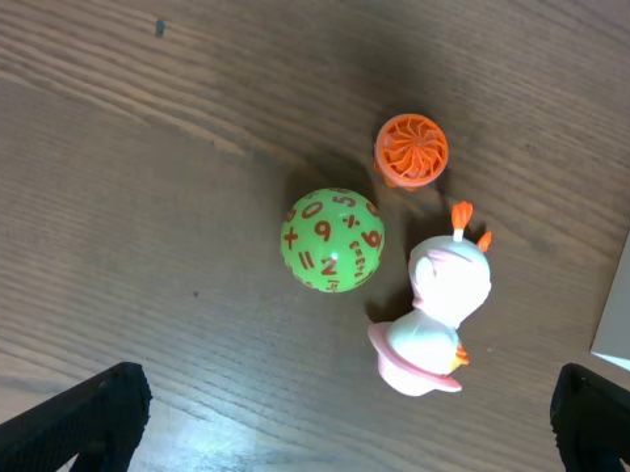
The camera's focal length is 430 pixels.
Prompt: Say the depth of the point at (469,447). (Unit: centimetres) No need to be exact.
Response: 29

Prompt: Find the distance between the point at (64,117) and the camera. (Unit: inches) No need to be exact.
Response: 12

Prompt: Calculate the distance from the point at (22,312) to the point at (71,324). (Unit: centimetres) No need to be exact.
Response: 3

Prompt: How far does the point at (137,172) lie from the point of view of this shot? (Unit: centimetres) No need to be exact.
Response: 31

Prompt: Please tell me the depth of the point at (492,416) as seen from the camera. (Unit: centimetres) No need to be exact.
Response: 30

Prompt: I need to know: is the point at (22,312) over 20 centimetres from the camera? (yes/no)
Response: Yes.

